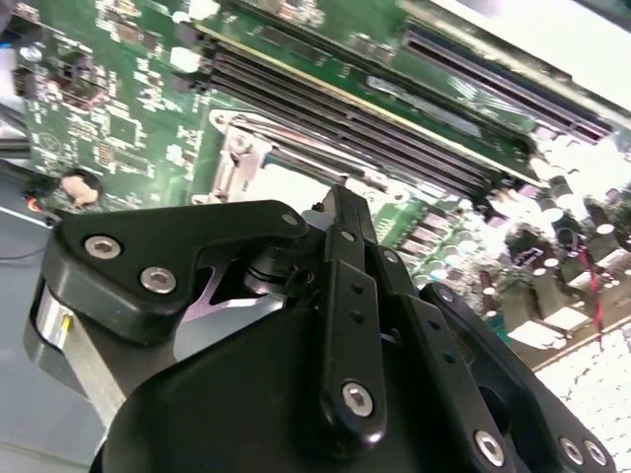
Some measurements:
**Question:** Which is further off, the spot at pixel (108, 304) or the spot at pixel (375, 50)?
**Answer:** the spot at pixel (375, 50)

**Question:** The spot at pixel (149, 214) — depth in cm? Round it.
**Answer:** 9 cm

**Question:** Based on this photo, what's the distance between the spot at pixel (199, 310) and the spot at pixel (375, 50) in cm? Round it.
**Answer:** 12 cm

**Question:** How much more remote from the camera is the spot at pixel (544, 321) than the spot at pixel (199, 310) in cm? Round it.
**Answer:** 11 cm

**Question:** the depth at the spot at pixel (610, 328) in cm? Round it.
**Answer:** 19 cm

